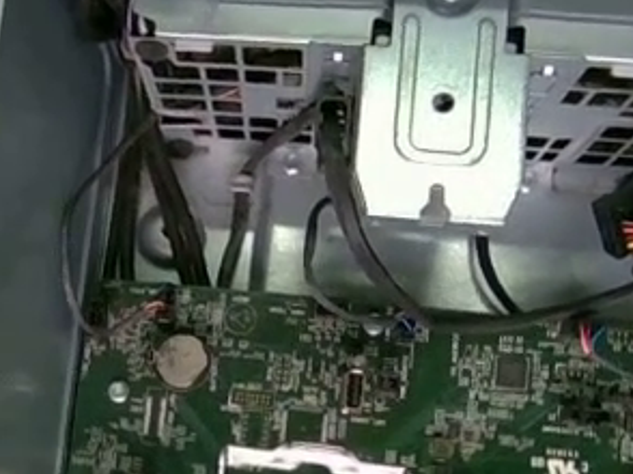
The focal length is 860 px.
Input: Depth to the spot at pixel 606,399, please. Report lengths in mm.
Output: about 326 millimetres
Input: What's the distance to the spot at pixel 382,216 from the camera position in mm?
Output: about 256 millimetres
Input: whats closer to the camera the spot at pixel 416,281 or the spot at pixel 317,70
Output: the spot at pixel 317,70
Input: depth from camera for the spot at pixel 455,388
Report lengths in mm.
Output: about 324 millimetres
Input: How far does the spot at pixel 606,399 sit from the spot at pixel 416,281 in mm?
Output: about 82 millimetres
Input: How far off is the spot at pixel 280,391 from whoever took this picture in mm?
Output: about 321 millimetres
